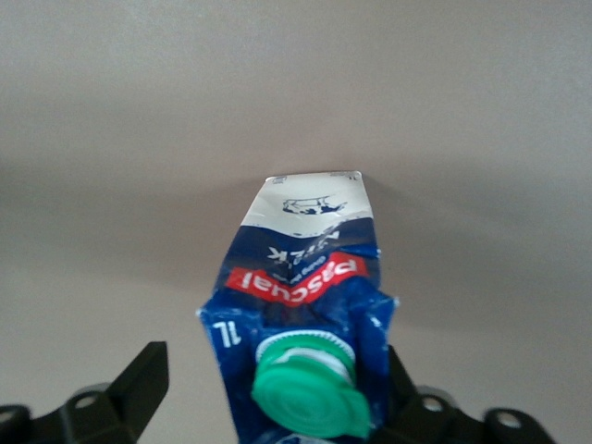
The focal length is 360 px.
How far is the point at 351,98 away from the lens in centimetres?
25.7

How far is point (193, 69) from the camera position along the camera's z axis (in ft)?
0.852

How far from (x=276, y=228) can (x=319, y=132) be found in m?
0.116

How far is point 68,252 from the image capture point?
1.053 ft

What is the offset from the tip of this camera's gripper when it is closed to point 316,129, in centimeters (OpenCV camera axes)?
(2.4, -13.0, 10.3)

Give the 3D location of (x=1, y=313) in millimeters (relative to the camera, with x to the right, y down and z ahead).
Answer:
(-294, 89, 351)

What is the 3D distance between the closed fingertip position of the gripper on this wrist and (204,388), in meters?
0.240

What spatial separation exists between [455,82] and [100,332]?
14.97 inches

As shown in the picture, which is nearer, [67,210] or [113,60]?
[113,60]

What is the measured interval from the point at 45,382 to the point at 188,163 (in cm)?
29.8

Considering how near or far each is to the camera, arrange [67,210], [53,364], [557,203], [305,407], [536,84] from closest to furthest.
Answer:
[305,407] → [536,84] → [557,203] → [67,210] → [53,364]

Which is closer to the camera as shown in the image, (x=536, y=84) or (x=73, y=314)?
(x=536, y=84)

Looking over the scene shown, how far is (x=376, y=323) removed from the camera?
4.22 inches

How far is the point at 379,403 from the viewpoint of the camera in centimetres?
11.1

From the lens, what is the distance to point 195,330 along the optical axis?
13.27 inches

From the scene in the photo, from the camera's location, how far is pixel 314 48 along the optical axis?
248mm

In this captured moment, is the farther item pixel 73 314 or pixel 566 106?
pixel 73 314

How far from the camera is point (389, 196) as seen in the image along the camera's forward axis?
27.9cm

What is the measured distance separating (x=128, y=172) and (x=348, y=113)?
0.182m

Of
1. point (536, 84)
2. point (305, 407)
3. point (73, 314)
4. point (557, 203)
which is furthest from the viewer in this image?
point (73, 314)

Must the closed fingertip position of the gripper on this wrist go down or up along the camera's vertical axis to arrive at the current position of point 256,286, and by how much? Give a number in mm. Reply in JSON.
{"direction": "up", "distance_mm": 38}

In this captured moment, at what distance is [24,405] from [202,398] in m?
0.204

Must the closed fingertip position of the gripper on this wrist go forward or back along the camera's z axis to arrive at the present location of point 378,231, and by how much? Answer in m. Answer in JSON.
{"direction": "forward", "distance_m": 0.125}

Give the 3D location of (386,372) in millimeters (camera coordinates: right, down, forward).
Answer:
(27, 46, 111)

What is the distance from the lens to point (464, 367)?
1.066ft

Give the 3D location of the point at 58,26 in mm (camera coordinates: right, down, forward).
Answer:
(-174, -143, 257)

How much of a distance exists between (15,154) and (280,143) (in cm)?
22.2
